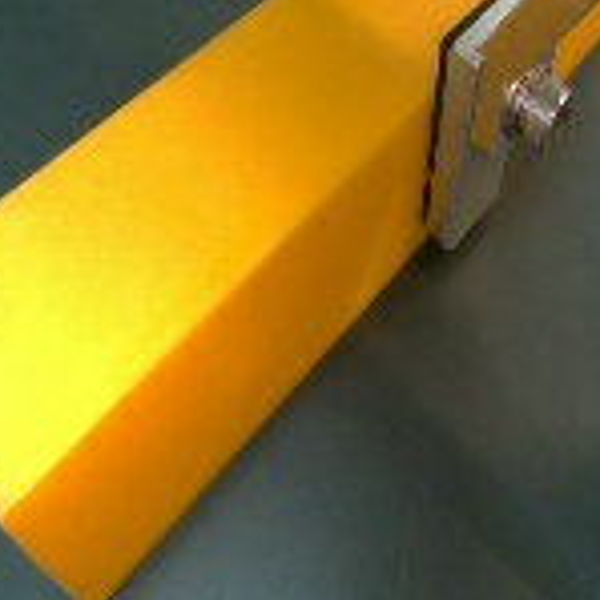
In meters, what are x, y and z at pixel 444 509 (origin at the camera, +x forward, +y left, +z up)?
(0.116, -0.027, -0.029)

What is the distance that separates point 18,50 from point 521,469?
0.157m

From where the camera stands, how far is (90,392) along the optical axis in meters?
0.087

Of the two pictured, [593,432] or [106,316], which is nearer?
[106,316]

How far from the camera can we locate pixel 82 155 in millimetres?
107

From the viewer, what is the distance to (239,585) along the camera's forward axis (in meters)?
0.113

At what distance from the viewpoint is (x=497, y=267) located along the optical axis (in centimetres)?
13.9

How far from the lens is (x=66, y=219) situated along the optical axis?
0.101 metres

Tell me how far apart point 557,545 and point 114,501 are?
0.076m

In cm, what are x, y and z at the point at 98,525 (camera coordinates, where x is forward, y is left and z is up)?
(9.7, 3.0, -2.5)

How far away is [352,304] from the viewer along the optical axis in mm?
127

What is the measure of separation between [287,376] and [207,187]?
0.034 m

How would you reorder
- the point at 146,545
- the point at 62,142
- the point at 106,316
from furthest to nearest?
the point at 62,142
the point at 146,545
the point at 106,316

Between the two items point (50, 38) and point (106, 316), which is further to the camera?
point (50, 38)

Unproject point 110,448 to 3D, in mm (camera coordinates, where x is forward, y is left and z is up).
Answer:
(90, 26, -15)

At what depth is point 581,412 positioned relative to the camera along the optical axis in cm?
12.3

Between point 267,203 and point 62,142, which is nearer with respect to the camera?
point 267,203

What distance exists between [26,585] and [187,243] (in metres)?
0.056

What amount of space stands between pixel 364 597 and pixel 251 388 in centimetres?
3.4

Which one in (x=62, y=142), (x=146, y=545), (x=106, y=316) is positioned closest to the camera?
(x=106, y=316)

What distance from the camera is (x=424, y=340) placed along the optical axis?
0.132m

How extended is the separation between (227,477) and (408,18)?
0.075 metres

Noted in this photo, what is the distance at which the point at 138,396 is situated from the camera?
9.0 cm
